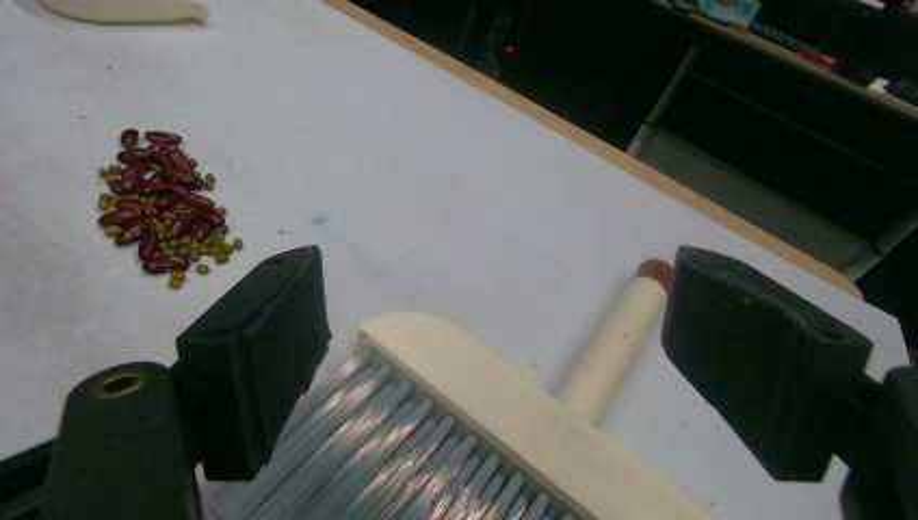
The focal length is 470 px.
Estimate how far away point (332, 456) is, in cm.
15.4
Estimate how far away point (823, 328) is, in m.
0.066
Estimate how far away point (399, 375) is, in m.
0.190
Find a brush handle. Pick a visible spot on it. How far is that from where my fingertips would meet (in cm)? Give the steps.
Where the fingertips would meet: at (495, 287), depth ≈ 11.2 cm
Brush handle: at (587, 388), depth ≈ 20.6 cm
Ahead = object depth - fingertip depth = 20.6 - 11.2 = 9.4 cm
Right of the fingertips ≈ 4.8 cm
Down from the fingertips ≈ 5.0 cm
Total distance = sqrt(ahead^2 + right^2 + down^2) = sqrt(9.4^2 + 4.8^2 + 5.0^2) = 11.7 cm
